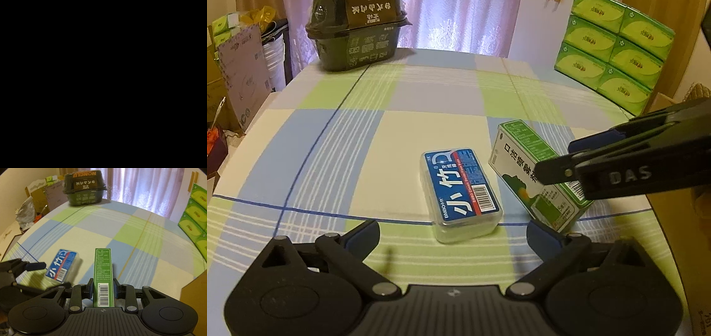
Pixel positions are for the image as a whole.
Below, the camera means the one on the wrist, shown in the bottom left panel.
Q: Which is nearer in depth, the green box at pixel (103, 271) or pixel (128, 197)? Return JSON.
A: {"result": "green box at pixel (103, 271)"}
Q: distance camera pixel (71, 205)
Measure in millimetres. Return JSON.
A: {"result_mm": 416}
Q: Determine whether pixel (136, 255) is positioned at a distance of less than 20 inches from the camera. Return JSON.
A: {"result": true}
